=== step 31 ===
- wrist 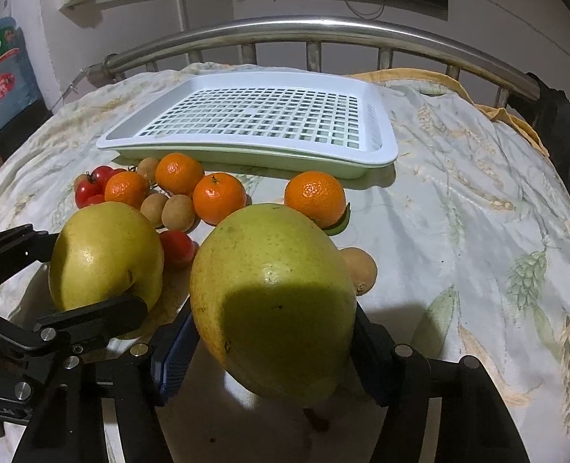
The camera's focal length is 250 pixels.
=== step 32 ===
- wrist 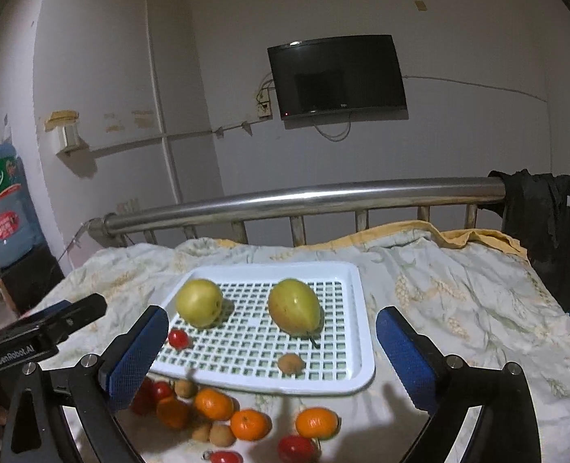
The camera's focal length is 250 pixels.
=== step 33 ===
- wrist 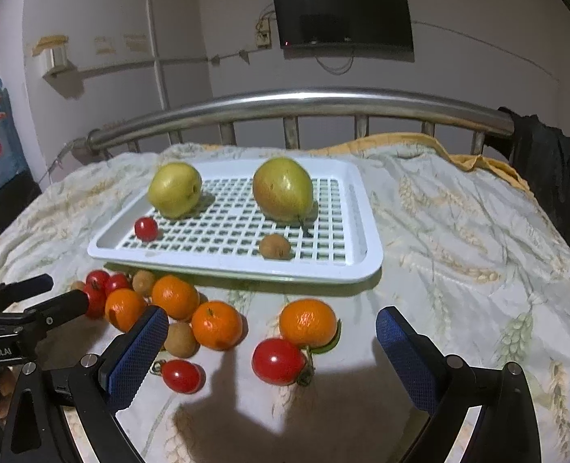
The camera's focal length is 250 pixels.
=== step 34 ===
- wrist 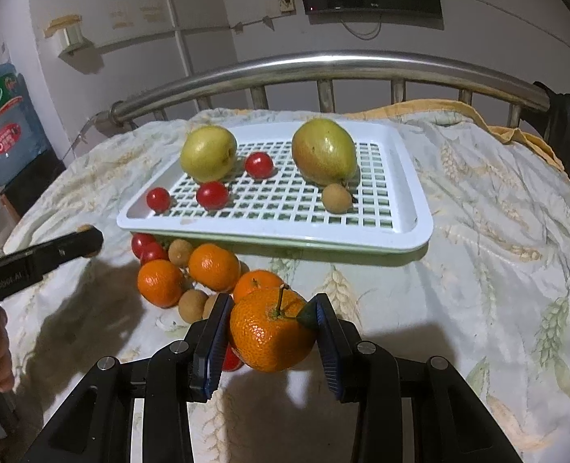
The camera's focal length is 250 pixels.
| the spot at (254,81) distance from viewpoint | 431 millimetres |
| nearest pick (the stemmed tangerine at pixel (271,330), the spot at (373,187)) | the stemmed tangerine at pixel (271,330) |
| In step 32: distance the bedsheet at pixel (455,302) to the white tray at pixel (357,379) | 214 millimetres |
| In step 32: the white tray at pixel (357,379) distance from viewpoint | 212 millimetres |
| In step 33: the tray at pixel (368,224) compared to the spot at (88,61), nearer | the tray at pixel (368,224) |
